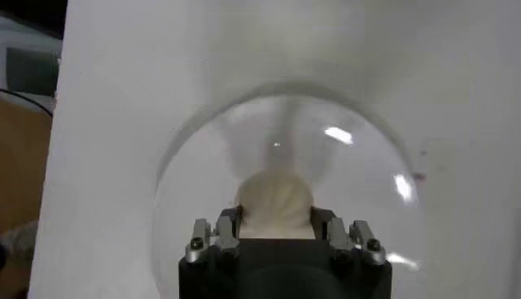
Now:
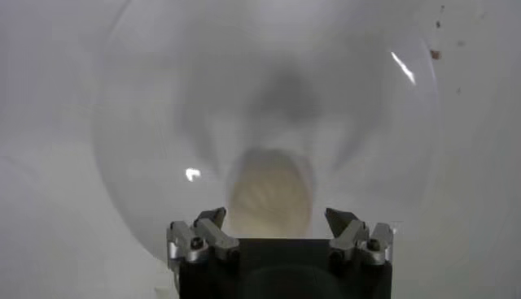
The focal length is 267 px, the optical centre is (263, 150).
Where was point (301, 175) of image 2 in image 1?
hidden
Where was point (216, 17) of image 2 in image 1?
[246, 149]
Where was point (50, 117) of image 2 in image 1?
[112, 208]
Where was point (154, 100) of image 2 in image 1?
[193, 205]
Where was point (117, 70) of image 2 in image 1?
[170, 183]
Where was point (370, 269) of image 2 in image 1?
on the gripper
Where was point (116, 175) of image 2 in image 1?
[157, 260]
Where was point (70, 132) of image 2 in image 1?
[125, 220]
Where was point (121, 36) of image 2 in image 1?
[177, 161]
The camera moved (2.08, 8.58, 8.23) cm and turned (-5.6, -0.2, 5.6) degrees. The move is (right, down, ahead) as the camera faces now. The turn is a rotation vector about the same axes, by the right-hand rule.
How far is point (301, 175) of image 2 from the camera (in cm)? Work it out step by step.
In image 1: hidden, so can't triangulate
Estimated depth ≈ 26.6 cm
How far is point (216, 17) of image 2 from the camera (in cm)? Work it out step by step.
In image 1: (246, 149)
Lens distortion: small
Corrected for the turn = (246, 149) rotated by (5.6, 0.2, -5.6) degrees = (246, 124)
Shift in y = 124 − 17 = 107 px
Pixels from centre = 124 − 150 = -26 px
Depth = (focal length × move down − pixels from centre × move ahead) ÷ shift = (267 × 8.58 − (-26) × 8.23) ÷ 107 = (2290.86 − (-213.98)) ÷ 107 = 2504.84 ÷ 107 = 23.4 cm
